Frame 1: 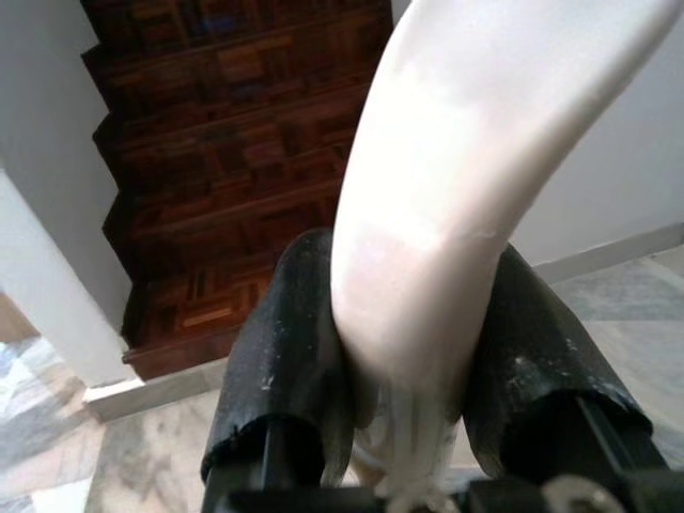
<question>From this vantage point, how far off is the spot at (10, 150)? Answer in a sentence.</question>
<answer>It's 0.792 m away.</answer>
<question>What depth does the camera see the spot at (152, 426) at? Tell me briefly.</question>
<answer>1.018 m, roughly.</answer>
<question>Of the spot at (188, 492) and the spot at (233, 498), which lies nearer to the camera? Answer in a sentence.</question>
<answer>The spot at (233, 498) is in front.</answer>
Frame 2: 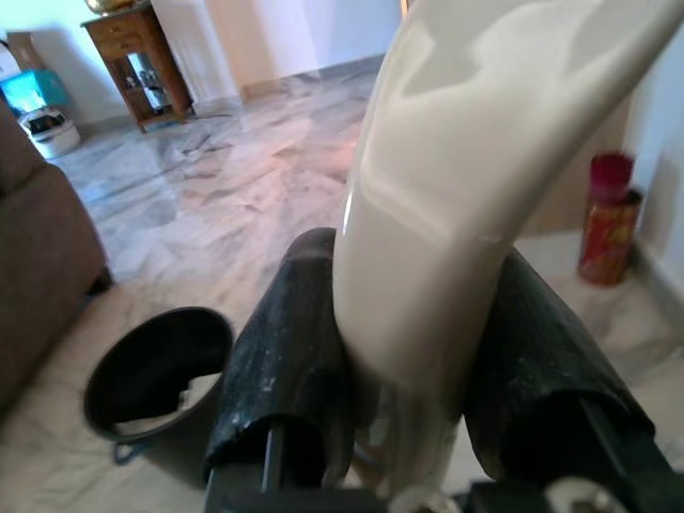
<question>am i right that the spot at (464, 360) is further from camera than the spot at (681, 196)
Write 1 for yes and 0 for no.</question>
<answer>0</answer>
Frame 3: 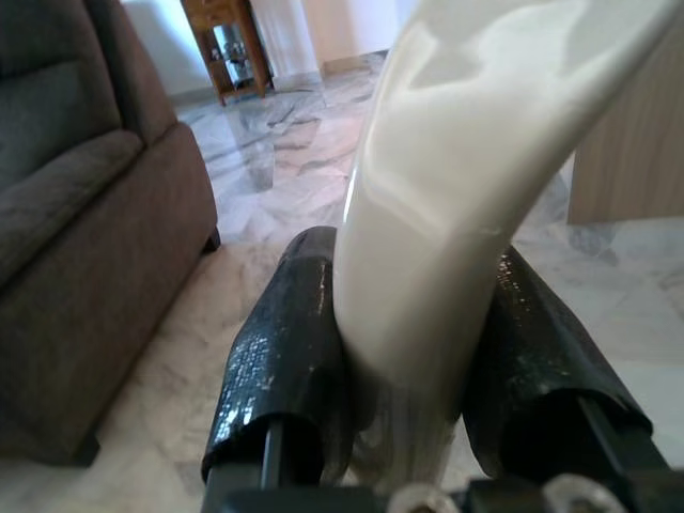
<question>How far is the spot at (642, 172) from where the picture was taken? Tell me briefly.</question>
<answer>Looks like 1.097 m.</answer>
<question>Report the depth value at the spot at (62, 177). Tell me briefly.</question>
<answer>Around 0.918 m.</answer>
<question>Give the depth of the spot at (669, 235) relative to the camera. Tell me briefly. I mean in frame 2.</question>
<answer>Around 0.874 m.</answer>
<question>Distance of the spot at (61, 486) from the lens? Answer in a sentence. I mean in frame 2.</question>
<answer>I'd estimate 0.920 m.</answer>
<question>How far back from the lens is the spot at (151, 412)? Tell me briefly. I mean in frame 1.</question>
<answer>About 1.054 m.</answer>
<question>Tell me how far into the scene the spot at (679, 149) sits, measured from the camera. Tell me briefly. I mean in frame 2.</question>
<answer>About 0.816 m from the camera.</answer>
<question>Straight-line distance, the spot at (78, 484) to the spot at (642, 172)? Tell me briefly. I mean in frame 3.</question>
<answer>About 1.533 m apart.</answer>
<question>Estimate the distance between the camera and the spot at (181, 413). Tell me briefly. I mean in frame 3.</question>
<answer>Roughly 1.031 m.</answer>
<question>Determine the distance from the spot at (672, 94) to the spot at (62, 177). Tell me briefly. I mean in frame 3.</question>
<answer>1.346 m</answer>
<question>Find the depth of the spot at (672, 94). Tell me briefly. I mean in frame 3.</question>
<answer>0.955 m from the camera.</answer>
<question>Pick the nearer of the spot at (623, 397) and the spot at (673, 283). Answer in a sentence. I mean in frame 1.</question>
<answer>It's the spot at (623, 397).</answer>
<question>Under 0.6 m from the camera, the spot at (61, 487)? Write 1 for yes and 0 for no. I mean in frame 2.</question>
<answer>0</answer>
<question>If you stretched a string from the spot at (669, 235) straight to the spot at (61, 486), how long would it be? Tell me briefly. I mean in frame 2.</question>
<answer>~1.375 m</answer>
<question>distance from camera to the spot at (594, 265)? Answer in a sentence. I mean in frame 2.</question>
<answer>It's 0.986 m away.</answer>
